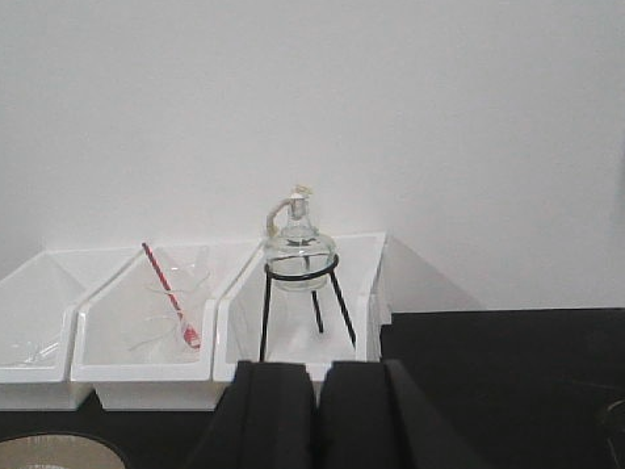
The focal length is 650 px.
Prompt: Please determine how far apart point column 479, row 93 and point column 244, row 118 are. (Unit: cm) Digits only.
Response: 27.5

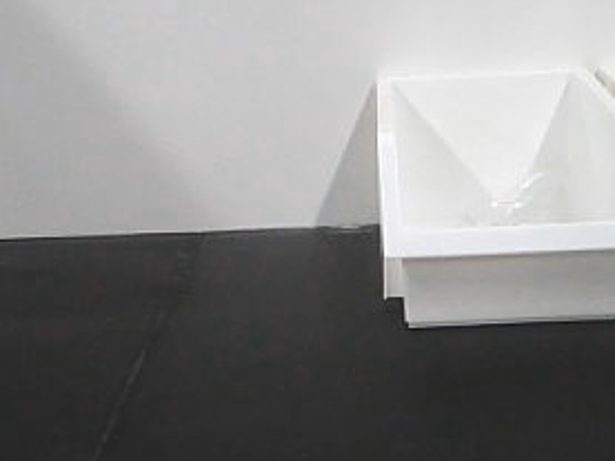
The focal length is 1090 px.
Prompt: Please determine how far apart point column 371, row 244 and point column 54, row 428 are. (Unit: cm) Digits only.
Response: 31.0

